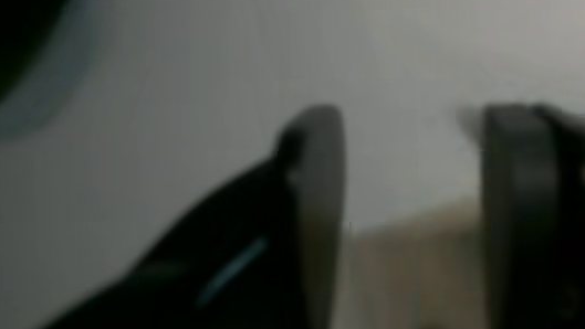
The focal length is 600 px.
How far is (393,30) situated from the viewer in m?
0.19

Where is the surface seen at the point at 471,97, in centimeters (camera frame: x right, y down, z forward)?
(5.5, -2.1, 18.1)

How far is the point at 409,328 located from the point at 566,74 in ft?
0.30

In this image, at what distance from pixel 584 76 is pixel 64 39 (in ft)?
0.59

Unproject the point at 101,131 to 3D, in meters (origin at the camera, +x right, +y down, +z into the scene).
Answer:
(-0.063, -0.011, 0.229)

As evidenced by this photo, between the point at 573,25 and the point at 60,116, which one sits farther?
the point at 60,116

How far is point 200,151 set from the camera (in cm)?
21.3

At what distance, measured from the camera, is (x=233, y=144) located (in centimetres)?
20.9

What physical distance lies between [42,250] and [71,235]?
1.2 centimetres

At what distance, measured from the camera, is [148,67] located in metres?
0.23

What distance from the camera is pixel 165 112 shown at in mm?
221

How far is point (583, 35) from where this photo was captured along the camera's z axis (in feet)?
0.56

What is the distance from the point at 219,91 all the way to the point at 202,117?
0.01 metres

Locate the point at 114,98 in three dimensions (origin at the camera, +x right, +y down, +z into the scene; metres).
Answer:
(-0.059, -0.022, 0.229)

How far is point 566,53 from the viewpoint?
0.17 meters

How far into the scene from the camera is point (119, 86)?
229mm

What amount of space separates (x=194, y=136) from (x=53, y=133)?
0.05m

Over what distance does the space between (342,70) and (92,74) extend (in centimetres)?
9.1

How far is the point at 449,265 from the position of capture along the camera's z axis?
0.576 ft
